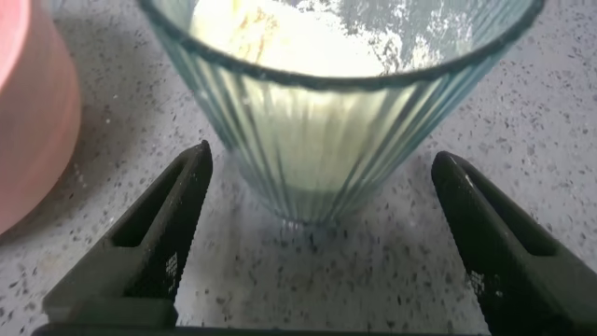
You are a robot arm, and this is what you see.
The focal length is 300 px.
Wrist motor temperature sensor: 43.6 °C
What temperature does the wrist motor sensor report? 43.6 °C
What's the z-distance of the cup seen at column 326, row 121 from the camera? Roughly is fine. 55 mm
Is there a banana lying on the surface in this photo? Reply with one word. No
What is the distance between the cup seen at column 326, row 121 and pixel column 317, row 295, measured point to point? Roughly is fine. 96 mm
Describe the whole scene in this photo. A ribbed, see-through container with something pale inside sits on a grey speckled surface. Two dark gripper fingers reach in from the bottom corners, one on either side of it. Part of a smooth pink object shows at the left edge.
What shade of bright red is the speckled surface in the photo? It's grey, not red.
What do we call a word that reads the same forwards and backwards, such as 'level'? A word that reads the same in both directions is called a palindrome.
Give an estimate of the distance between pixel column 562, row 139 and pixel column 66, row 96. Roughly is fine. 238 mm
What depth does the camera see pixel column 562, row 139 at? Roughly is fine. 160 mm
